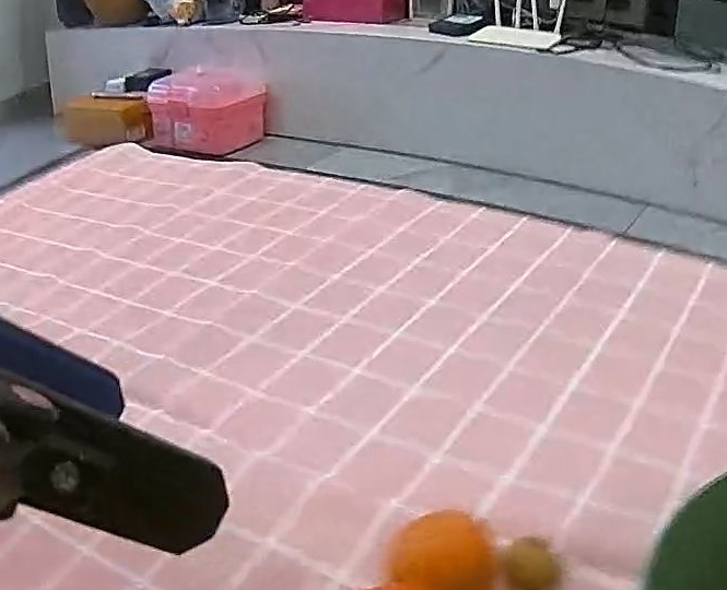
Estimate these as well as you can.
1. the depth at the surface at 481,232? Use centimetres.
65cm.
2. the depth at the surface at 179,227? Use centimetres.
69cm.
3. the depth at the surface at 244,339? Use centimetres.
52cm.
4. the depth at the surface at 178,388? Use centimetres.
48cm.
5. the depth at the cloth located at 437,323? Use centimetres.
52cm.
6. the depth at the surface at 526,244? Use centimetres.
63cm.
